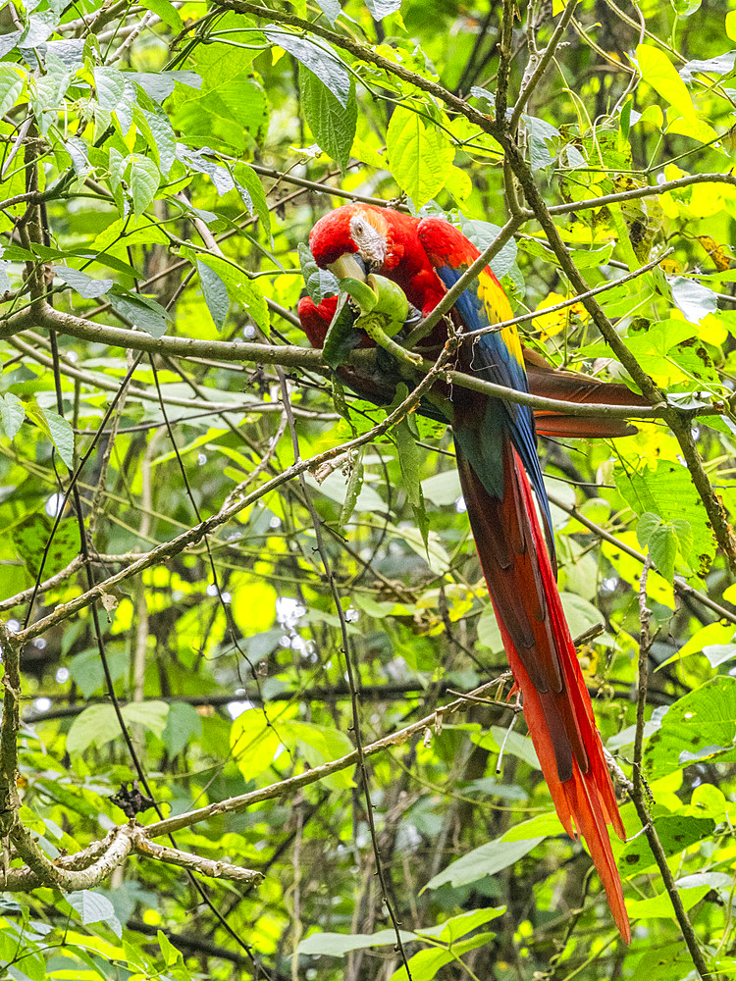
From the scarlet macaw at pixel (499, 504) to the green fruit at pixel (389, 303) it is 0.30 meters.
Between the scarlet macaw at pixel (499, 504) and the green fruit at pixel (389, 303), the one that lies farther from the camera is the scarlet macaw.
